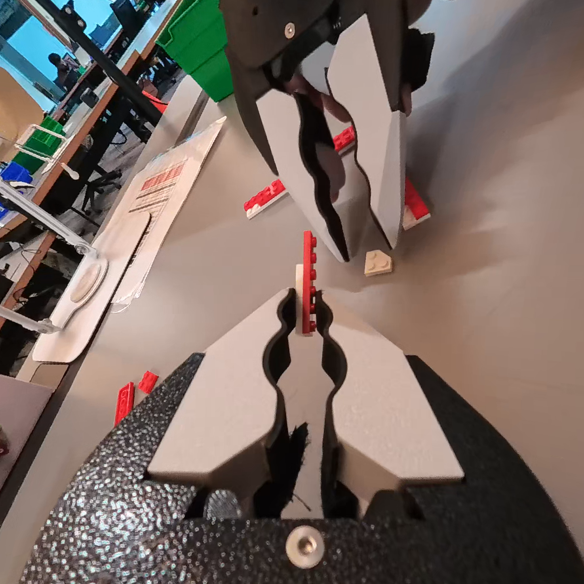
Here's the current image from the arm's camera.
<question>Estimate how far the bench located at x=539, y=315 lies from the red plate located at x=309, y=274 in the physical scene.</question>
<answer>About 99 mm</answer>
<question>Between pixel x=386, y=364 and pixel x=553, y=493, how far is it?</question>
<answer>About 79 mm</answer>
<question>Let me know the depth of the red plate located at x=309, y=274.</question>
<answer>About 143 mm</answer>
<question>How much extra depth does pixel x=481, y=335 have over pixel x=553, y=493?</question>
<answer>About 41 mm</answer>
